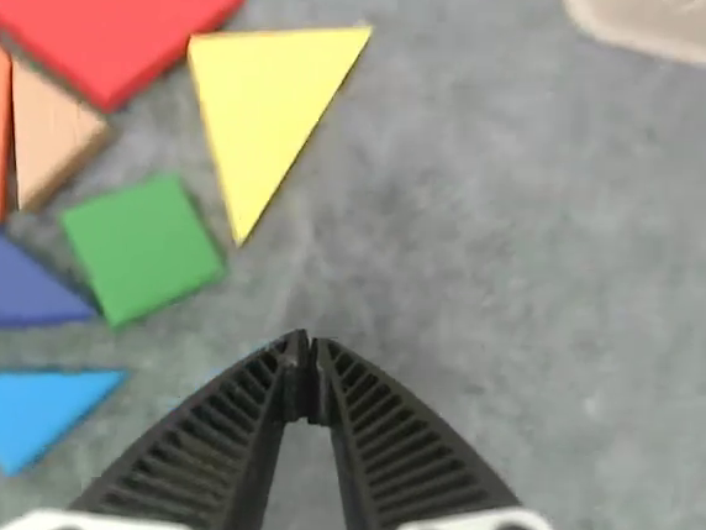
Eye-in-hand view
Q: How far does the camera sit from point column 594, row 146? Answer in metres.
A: About 0.25 metres.
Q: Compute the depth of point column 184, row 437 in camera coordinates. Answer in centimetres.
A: 9 centimetres or so.
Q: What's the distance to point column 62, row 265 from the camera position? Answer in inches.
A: I'd estimate 6 inches.
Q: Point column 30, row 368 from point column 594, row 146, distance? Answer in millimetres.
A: It comes to 227 millimetres.
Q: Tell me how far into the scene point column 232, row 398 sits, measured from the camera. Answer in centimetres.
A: Around 10 centimetres.
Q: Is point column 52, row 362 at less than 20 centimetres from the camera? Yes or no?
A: yes
